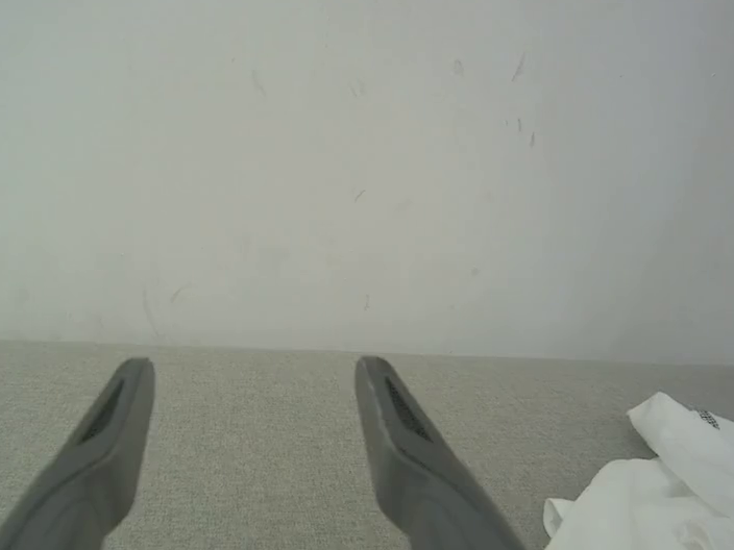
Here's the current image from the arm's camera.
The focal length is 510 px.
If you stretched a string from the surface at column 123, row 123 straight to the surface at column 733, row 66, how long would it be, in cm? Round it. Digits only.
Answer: 64
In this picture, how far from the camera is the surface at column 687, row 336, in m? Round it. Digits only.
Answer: 0.74
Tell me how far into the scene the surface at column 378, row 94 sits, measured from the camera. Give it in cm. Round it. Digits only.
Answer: 54
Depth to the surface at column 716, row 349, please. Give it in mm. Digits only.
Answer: 761
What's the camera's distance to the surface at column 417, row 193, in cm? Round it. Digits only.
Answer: 59
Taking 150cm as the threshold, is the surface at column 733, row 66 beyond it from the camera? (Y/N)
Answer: N.
